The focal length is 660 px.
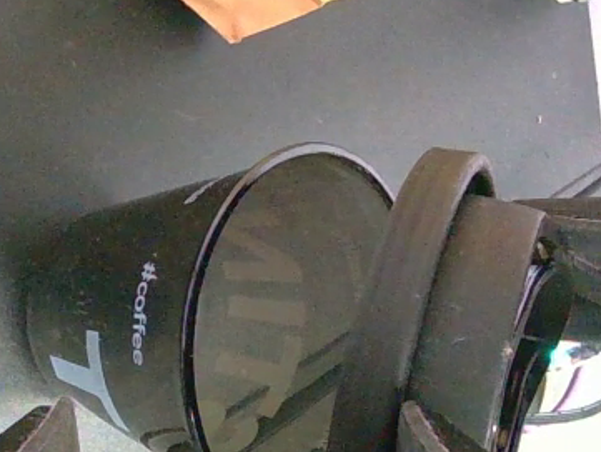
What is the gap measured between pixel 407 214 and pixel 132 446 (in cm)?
15.9

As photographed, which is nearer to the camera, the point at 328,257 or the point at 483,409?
the point at 483,409

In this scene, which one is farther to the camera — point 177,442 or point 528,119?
point 528,119

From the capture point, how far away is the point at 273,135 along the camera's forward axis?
0.285 metres

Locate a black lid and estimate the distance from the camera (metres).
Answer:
[398,346], 0.099 metres

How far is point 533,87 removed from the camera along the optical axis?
1.703 feet

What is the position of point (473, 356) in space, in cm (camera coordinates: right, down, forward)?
(2.6, 1.9, 10.1)

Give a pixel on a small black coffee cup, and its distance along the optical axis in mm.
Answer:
(124, 314), 143 mm

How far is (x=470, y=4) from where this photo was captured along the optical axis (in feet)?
1.435

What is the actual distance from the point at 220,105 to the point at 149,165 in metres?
0.045

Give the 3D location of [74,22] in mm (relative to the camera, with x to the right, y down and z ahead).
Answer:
(-75, -67, 208)

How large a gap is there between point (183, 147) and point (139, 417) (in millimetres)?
125

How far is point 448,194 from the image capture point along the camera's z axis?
0.365ft

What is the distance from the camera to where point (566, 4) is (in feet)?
1.918

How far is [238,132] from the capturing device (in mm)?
268

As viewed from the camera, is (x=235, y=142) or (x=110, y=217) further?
(x=235, y=142)

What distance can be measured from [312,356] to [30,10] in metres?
0.139

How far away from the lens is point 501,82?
47.5 centimetres

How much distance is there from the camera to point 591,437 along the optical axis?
2.002 ft
